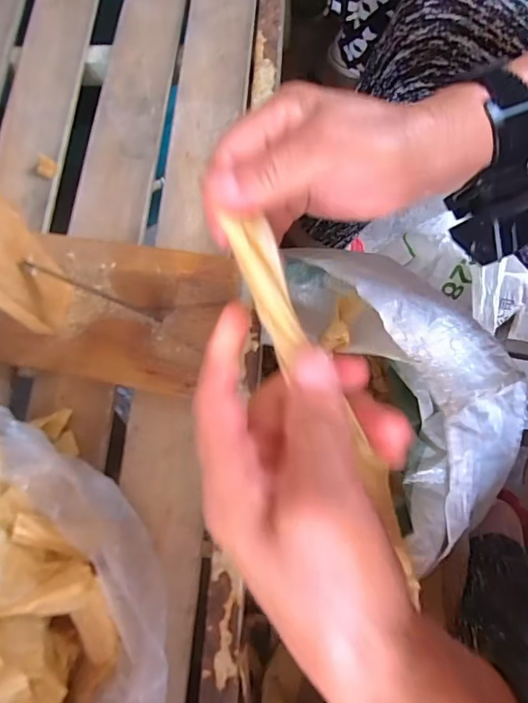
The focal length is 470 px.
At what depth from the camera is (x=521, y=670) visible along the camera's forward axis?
37.4cm

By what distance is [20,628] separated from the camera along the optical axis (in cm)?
26.1

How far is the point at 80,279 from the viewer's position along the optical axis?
1.089ft

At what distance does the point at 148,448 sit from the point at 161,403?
0.030m

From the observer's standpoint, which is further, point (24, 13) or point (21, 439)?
point (24, 13)

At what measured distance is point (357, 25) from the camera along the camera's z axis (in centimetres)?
55.8

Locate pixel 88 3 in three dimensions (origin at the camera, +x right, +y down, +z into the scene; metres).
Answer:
(-0.170, -0.337, 0.406)

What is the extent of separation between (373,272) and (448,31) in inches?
7.55

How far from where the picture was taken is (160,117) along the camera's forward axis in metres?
0.367

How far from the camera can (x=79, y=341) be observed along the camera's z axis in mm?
321

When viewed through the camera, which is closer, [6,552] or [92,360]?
[6,552]

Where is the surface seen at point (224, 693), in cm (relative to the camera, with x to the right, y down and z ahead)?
(-2.4, 19.3, 29.3)

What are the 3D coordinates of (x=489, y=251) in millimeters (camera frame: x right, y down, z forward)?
(127, -58, 262)

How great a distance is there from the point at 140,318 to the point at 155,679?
20.0 centimetres

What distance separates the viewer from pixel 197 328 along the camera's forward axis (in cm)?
32.0

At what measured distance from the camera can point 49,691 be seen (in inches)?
10.02

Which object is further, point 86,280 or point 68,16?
point 68,16

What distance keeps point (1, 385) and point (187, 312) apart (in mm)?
142

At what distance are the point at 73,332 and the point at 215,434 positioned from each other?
185mm

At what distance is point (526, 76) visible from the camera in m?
0.230

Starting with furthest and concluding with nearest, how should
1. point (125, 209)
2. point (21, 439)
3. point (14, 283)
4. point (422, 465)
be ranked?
point (422, 465), point (125, 209), point (21, 439), point (14, 283)

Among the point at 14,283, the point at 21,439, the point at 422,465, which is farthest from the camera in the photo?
the point at 422,465

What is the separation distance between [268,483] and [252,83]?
0.337m
